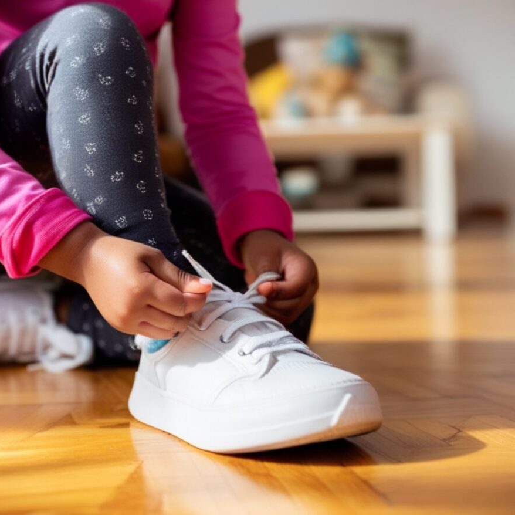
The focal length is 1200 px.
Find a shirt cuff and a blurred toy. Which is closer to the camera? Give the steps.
Shirt cuff: at (36, 232), depth ≈ 81.7 cm
Blurred toy: at (332, 84), depth ≈ 319.2 cm
Comparison: 81.7 < 319.2
Closer to the camera: shirt cuff
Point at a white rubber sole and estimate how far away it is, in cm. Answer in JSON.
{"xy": [261, 417], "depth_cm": 75.6}
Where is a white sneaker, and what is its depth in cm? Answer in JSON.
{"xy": [247, 381], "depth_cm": 77.8}
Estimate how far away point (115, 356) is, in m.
1.080
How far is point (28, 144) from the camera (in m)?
0.992
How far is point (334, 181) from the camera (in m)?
3.677
